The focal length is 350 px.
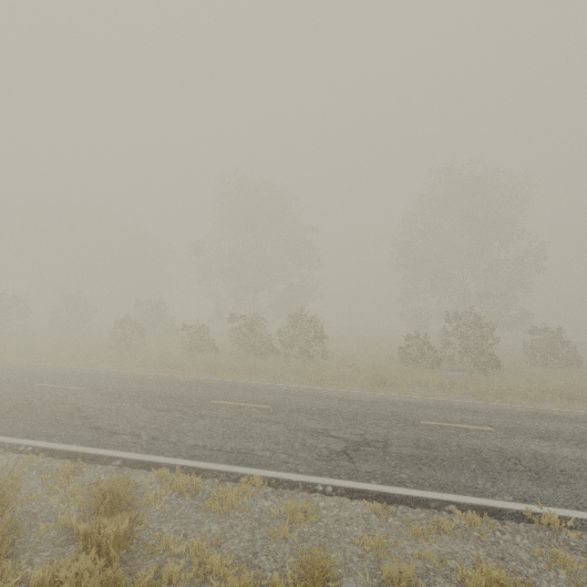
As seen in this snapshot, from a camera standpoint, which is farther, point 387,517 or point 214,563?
point 387,517

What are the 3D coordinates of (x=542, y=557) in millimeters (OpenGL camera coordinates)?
(3257, -3435, -4778)

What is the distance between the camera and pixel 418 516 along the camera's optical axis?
5.56 m

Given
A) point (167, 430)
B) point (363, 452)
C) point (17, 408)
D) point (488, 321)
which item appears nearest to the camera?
point (363, 452)

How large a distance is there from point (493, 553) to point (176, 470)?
498 centimetres

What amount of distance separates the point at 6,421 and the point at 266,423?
19.2 feet

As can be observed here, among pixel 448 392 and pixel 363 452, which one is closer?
pixel 363 452

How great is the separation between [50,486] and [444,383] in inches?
558

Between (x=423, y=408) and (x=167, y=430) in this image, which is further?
(x=423, y=408)

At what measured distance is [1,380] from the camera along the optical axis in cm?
1195

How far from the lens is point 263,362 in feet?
60.5

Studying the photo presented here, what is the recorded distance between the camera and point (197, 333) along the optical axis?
21.0 meters

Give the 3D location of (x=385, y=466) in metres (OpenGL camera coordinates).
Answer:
(1.75, -3.23, -6.84)

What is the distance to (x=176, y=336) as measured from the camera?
29.8 meters

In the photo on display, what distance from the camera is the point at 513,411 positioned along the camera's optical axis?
11199mm

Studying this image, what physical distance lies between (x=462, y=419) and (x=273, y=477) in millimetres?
6147

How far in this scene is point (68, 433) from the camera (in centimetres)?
788

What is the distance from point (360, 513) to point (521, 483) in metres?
3.09

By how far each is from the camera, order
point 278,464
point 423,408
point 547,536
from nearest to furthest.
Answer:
1. point 547,536
2. point 278,464
3. point 423,408

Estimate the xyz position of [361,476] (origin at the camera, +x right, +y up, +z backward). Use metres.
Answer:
(1.22, -3.22, -6.47)

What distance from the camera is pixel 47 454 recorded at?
7098 mm

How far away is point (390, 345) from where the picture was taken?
3273 centimetres
